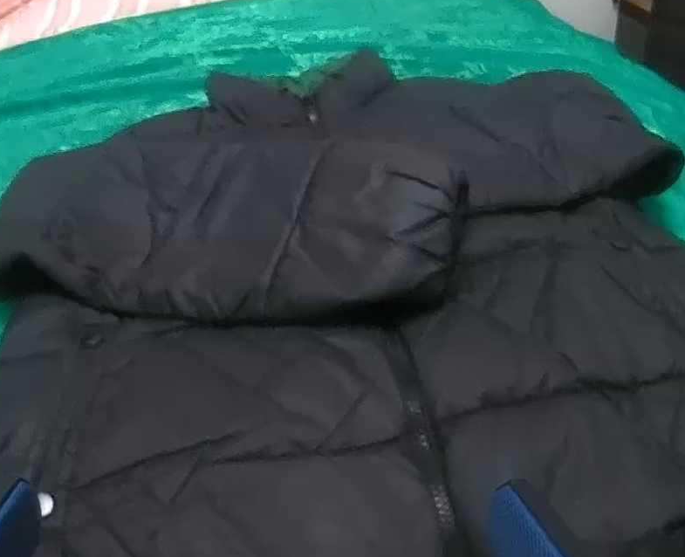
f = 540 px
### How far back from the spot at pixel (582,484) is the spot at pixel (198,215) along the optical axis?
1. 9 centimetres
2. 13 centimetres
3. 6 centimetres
2

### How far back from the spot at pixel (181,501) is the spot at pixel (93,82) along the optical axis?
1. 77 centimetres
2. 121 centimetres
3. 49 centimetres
3

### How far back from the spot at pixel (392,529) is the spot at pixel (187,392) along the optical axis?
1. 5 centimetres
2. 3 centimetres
1

